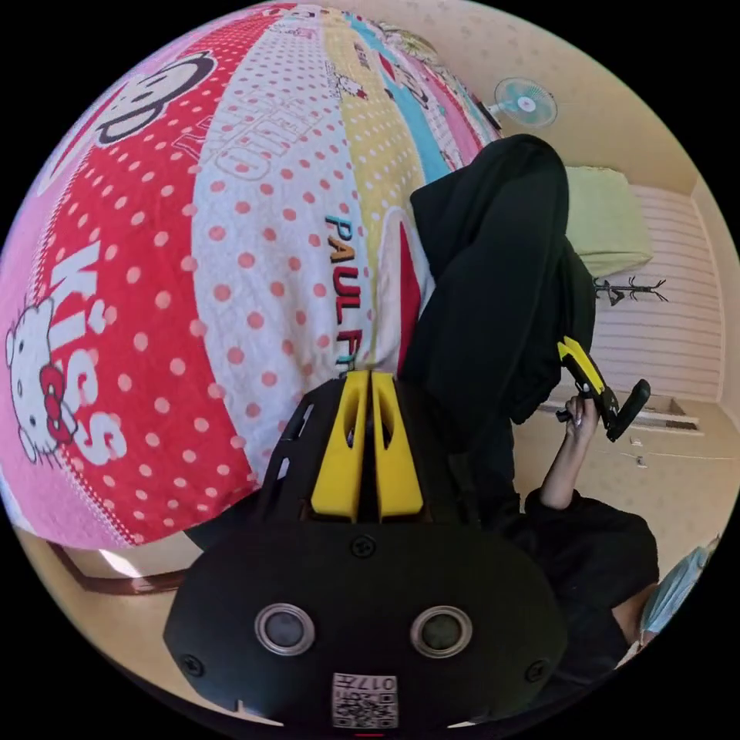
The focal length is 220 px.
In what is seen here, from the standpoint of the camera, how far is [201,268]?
0.08 meters

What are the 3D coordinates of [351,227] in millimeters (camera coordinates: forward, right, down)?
(132, -15, -108)

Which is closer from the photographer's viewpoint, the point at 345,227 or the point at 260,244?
the point at 260,244

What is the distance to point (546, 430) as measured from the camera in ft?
3.82

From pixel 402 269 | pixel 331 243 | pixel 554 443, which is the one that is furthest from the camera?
pixel 554 443

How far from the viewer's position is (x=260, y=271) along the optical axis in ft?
0.31

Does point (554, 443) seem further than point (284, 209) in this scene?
Yes

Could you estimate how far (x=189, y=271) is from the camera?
0.07 metres

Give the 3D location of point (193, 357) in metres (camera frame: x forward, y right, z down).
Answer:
(0.081, -0.084, -0.010)

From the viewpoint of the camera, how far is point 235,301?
92 millimetres

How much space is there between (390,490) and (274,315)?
0.324 feet

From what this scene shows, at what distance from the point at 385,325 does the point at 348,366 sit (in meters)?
0.05

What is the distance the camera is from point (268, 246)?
0.312 feet

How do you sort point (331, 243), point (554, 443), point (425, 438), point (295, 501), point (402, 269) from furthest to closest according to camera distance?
point (554, 443)
point (402, 269)
point (331, 243)
point (425, 438)
point (295, 501)

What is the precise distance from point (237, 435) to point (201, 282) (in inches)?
3.19

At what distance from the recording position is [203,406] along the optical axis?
0.286ft

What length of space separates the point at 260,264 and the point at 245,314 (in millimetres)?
28

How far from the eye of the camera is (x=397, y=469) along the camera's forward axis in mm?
74

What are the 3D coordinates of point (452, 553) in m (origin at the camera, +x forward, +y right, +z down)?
(0.043, 0.020, 0.045)

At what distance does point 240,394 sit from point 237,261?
6.8cm

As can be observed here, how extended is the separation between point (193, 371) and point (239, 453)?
5.2 cm

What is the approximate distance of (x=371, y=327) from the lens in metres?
0.16

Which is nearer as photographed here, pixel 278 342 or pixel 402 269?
pixel 278 342
